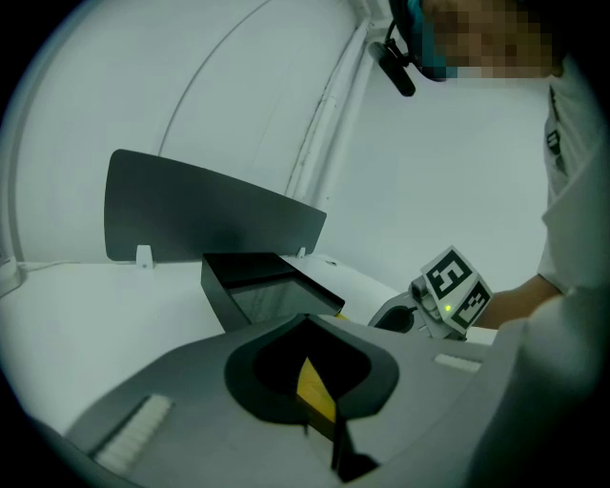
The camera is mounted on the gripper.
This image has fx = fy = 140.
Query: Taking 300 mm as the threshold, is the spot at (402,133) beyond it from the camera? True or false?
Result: True
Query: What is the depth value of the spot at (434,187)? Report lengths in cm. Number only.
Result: 59.8
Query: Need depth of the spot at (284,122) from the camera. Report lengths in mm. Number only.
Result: 496
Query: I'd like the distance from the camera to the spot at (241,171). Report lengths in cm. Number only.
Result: 46.1
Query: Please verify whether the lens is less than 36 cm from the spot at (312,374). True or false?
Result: True
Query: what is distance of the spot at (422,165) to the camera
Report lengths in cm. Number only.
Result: 61.5
